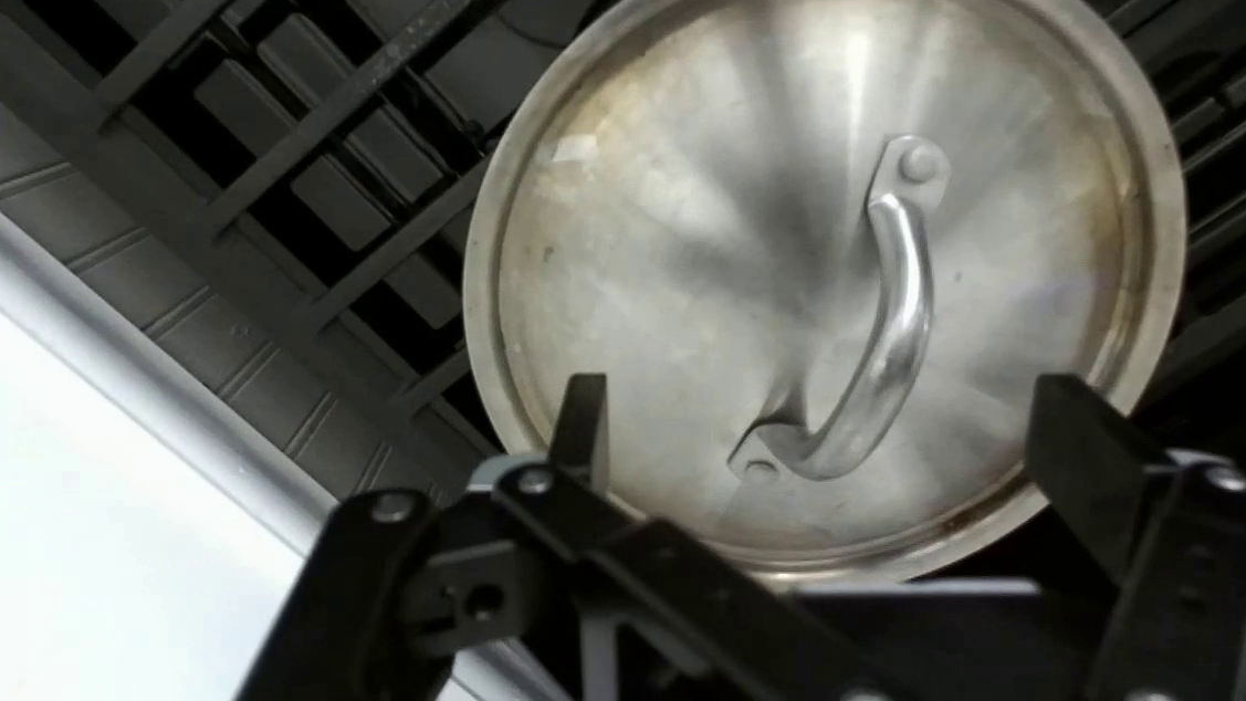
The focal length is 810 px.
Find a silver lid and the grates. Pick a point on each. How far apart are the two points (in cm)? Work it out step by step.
Silver lid: pixel (665, 260), depth: about 20.7 cm
Grates: pixel (337, 108), depth: about 28.4 cm
Gap in the image plane: about 12.8 cm
Depth gap = 28.4 - 20.7 = 7.7 cm
Distance = sqrt(gap in the image plane^2 + depth gap^2) = sqrt(12.8^2 + 7.7^2) = 14.9 cm
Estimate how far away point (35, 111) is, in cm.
28.0
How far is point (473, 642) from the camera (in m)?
0.116
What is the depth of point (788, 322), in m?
0.209
